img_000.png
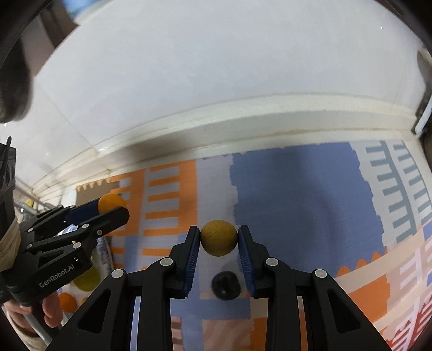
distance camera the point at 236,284 14 cm from the camera.
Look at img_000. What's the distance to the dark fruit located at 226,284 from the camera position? It's 13 cm away.
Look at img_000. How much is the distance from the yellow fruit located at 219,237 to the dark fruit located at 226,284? Somewhere around 6 cm.
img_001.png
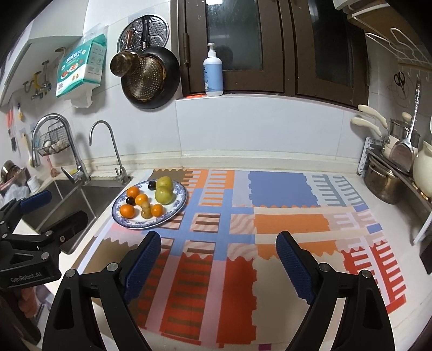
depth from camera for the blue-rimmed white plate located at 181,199 I'd estimate 42 cm.
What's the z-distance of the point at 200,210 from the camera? It's 40 cm away.
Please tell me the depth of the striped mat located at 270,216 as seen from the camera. I'd say 37 cm.
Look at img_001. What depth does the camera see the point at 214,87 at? Roughly 46 cm from the viewpoint.
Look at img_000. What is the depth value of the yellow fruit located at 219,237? I'd say 11 cm.
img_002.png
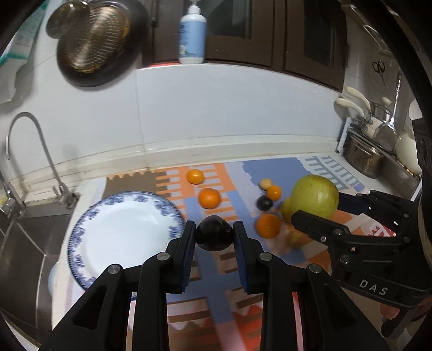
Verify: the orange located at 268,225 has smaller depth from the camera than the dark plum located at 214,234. No
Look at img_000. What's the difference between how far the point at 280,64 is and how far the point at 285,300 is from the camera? The point at 280,64 is 10 cm farther back.
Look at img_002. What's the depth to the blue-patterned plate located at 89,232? It's 23 cm away.
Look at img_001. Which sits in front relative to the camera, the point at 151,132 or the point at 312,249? The point at 312,249, it seems.
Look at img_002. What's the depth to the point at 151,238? About 24 cm from the camera.
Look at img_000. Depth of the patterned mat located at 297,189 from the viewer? Roughly 19 cm from the viewpoint.
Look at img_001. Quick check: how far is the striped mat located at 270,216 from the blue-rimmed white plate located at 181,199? approx 23 cm
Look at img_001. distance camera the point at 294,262 The camera is 8 cm from the point at 294,262.
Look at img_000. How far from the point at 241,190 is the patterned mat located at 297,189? Approximately 7 cm.
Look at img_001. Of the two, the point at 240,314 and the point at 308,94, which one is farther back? The point at 308,94.
